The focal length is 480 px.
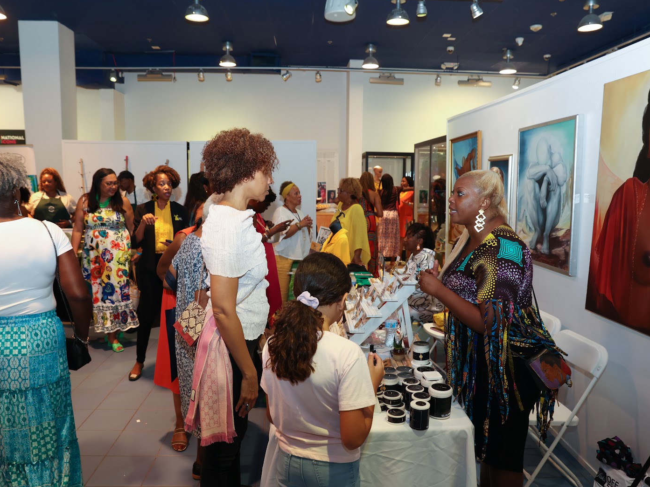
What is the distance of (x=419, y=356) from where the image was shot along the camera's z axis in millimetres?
2298

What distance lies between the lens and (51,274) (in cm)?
194

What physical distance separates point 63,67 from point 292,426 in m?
7.45

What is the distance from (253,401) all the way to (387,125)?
9.81 meters

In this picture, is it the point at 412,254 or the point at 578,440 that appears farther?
the point at 412,254

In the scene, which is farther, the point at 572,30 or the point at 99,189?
the point at 572,30

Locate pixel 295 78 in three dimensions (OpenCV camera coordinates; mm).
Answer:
(-678, -3767, 10838)

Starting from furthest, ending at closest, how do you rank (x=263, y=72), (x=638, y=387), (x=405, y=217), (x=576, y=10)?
(x=263, y=72)
(x=405, y=217)
(x=576, y=10)
(x=638, y=387)

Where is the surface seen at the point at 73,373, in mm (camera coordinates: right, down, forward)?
(-2251, 1159, 4263)

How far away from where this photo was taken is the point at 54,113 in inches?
278

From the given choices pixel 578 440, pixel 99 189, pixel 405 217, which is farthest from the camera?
pixel 405 217

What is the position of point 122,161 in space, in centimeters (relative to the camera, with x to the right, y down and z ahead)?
(-285, -116, 670)

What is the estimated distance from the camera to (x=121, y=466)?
2841 mm

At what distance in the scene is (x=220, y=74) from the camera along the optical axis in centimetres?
1078

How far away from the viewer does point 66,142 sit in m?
6.83

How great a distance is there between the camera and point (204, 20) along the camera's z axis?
5.86 meters

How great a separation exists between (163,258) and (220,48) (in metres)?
7.53

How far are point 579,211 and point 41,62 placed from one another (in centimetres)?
747

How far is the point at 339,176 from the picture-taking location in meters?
11.0

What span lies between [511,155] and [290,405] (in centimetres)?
293

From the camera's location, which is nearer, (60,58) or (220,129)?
(60,58)

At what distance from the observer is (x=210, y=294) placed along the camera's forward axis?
1840mm

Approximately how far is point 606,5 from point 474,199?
641 centimetres
